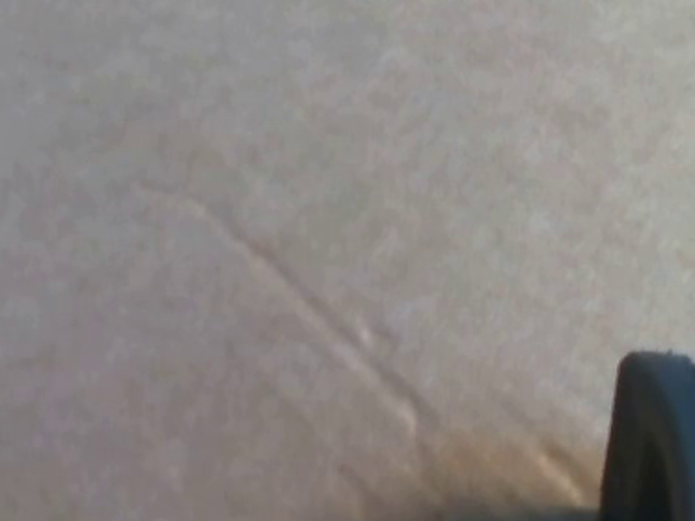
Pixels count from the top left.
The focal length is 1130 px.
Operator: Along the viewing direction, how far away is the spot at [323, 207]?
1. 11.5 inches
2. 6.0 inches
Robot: 2
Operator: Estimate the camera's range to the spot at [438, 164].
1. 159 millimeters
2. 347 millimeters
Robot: 1
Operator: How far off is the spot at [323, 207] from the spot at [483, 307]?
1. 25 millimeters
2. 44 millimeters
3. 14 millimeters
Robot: 1
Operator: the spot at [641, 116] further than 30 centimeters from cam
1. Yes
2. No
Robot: 2
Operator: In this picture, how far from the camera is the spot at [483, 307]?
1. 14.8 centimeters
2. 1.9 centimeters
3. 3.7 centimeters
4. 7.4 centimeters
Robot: 1
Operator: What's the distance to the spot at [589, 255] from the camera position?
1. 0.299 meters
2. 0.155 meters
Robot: 2
